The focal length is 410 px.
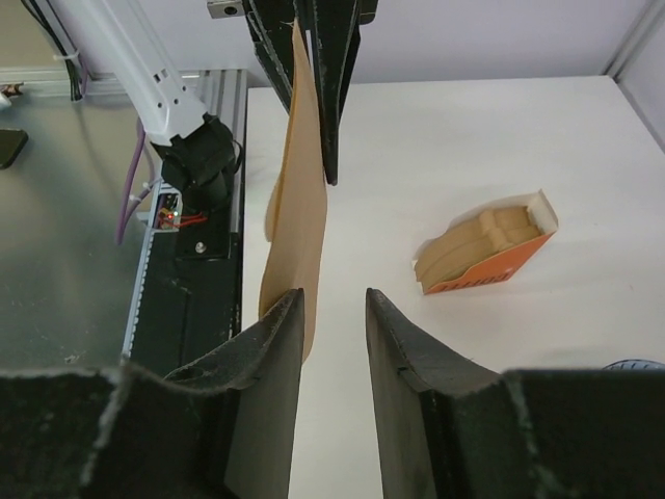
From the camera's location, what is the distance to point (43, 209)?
1.929ft

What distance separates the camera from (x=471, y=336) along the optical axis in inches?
19.91

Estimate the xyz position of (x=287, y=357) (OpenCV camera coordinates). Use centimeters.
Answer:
(-1.2, 2.5, 9.7)

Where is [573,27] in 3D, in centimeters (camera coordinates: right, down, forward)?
(43.2, -41.0, 73.5)

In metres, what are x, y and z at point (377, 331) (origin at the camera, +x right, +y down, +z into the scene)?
(0.010, 0.020, 0.103)

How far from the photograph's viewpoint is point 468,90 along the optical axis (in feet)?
2.47

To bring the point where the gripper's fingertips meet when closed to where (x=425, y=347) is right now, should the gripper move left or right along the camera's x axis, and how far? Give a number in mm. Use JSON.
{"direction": "right", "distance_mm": 21}

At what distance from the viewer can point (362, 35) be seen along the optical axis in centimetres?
72.8

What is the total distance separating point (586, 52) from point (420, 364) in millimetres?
937

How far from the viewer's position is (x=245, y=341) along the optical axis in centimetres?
9.5

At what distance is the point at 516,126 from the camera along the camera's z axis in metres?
0.71

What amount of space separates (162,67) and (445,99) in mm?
501

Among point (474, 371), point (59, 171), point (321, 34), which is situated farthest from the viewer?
point (59, 171)

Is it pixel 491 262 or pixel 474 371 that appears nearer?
pixel 474 371

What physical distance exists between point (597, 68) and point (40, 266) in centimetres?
104.1

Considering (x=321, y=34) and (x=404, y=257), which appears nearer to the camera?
(x=321, y=34)

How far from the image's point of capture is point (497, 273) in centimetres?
51.1

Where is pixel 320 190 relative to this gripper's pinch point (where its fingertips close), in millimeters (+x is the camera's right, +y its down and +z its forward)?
(-6, -44, 32)

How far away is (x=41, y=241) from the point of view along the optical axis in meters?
0.56

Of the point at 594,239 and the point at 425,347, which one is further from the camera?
the point at 594,239

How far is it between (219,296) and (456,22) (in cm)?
62.0

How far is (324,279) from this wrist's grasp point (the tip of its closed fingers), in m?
0.39

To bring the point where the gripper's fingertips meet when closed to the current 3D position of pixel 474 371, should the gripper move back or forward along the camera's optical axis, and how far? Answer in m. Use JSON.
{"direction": "back", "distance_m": 0.075}

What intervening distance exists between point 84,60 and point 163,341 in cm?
56.0

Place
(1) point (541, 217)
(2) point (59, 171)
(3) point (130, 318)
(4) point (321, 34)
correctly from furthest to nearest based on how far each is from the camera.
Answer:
(2) point (59, 171)
(3) point (130, 318)
(1) point (541, 217)
(4) point (321, 34)

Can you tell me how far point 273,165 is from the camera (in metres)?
0.64

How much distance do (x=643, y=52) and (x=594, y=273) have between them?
0.49 m
